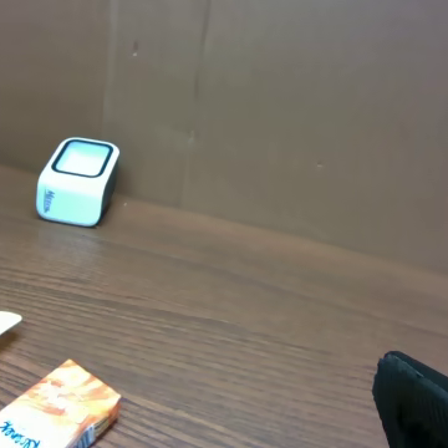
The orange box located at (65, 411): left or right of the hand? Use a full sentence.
In the photo, the orange box is found to the left of the gripper.

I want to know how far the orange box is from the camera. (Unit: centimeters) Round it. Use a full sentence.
The estimated depth of the orange box from the camera is 26 cm.

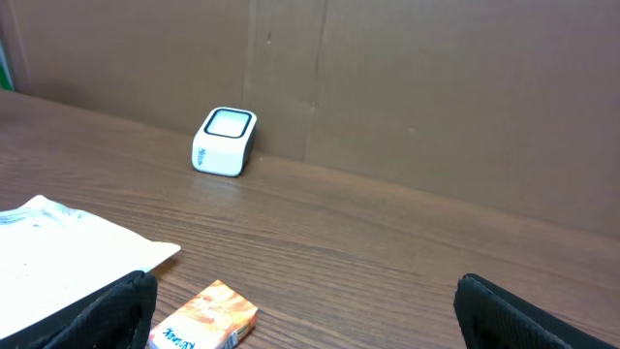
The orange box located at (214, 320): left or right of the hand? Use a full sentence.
In the photo, the orange box is found to the left of the gripper.

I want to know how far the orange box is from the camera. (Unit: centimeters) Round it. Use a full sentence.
The estimated depth of the orange box from the camera is 26 cm.

